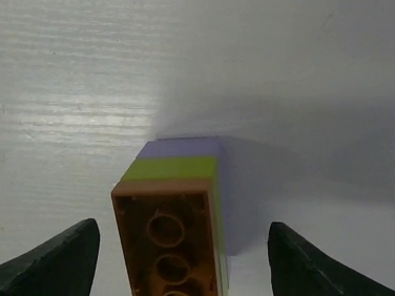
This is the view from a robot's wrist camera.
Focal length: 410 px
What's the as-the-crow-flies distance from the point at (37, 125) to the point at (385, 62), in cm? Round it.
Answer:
14 cm
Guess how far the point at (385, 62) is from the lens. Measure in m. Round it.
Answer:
0.15 m
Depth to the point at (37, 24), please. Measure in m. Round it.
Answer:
0.16 m
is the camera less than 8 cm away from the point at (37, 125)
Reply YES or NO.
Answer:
NO
